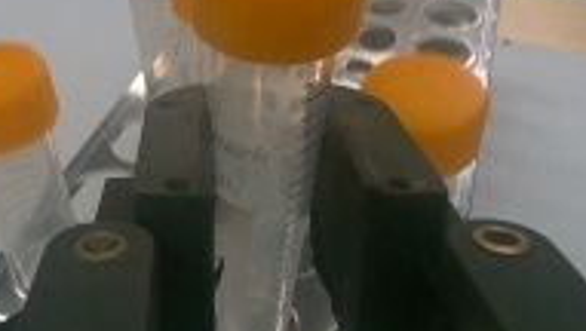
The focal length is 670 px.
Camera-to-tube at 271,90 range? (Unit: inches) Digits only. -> 2.8
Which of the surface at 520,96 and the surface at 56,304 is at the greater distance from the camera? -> surface at 520,96
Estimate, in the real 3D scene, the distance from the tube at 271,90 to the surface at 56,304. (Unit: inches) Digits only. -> 1.2
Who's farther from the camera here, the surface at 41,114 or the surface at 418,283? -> surface at 41,114
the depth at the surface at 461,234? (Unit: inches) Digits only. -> 3.0
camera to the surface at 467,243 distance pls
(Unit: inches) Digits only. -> 3.0
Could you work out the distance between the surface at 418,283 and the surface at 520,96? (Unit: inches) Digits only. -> 10.6
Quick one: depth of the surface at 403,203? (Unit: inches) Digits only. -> 3.0
